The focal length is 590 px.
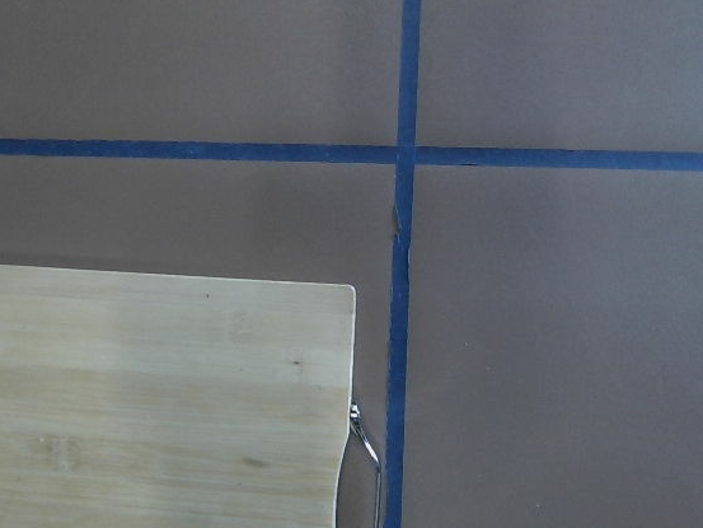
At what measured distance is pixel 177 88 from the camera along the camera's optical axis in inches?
13.53

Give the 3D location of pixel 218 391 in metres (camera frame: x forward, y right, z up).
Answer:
(0.325, -0.074, -0.071)

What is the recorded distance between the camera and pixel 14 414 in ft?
1.077

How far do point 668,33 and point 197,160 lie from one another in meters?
0.276

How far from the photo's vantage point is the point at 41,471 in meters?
0.327

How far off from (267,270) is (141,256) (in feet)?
0.244

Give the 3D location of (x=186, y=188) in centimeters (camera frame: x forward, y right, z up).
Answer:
(34.2, -9.6, 4.4)

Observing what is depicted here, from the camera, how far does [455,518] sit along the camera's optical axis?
12.96 inches

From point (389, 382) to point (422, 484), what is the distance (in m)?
0.060

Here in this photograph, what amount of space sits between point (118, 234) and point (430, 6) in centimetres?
22.3

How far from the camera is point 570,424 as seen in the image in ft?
1.077

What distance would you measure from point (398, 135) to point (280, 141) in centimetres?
6.8

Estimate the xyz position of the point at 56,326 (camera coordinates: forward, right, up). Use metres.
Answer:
(0.330, -0.167, -0.035)

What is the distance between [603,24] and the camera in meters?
0.333

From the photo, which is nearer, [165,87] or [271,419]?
[271,419]

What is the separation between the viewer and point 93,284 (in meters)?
0.331

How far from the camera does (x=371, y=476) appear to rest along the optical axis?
1.085 ft

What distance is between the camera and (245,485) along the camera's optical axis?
32.2 cm

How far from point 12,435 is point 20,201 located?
13.5cm
